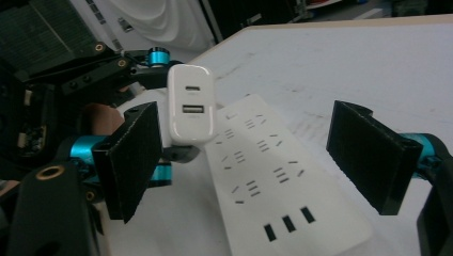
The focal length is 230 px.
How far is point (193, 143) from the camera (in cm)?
12.8
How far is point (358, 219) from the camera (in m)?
0.141
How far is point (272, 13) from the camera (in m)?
1.853
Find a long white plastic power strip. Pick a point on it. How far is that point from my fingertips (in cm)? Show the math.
Where the fingertips would meet: at (244, 141), depth: about 11.2 cm
Long white plastic power strip: at (267, 176), depth: about 19.3 cm
Ahead = object depth - fingertip depth = 19.3 - 11.2 = 8.1 cm
Right of the fingertips: about 2.5 cm
Down from the fingertips: about 3.4 cm
Total distance = sqrt(ahead^2 + right^2 + down^2) = sqrt(8.1^2 + 2.5^2 + 3.4^2) = 9.1 cm
